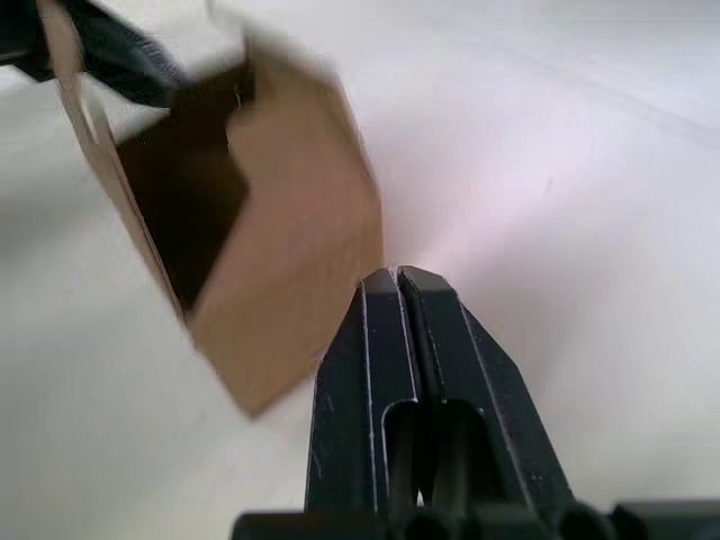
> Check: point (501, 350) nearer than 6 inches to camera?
yes
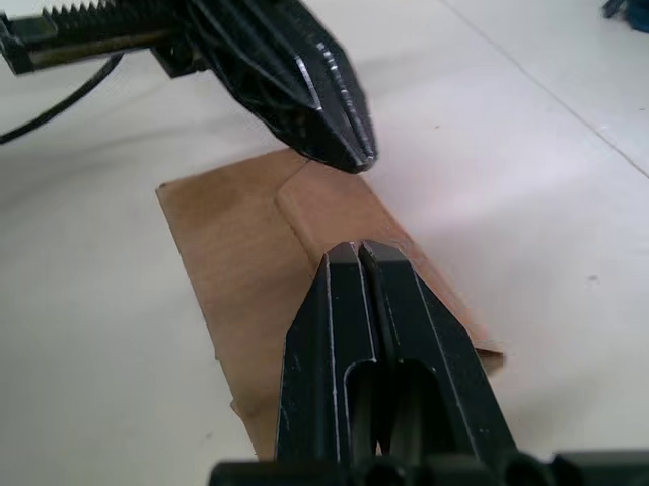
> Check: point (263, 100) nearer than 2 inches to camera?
no
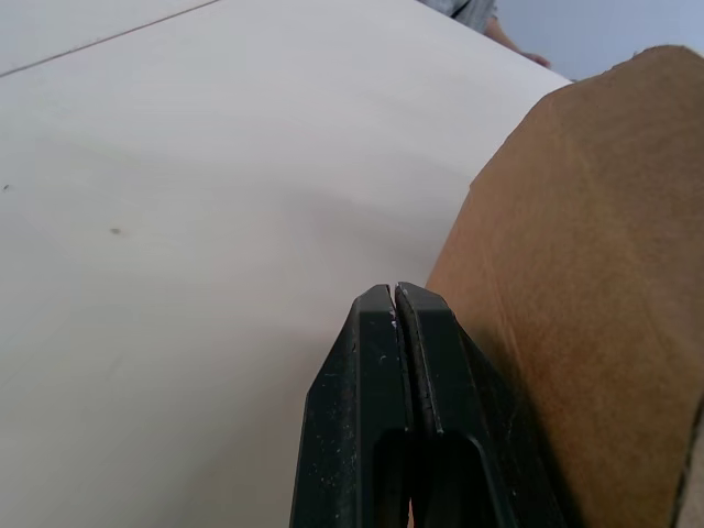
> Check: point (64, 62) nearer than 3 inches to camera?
no
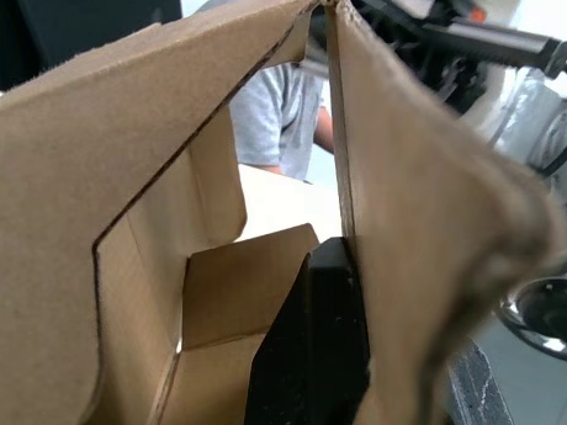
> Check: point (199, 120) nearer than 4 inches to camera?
yes
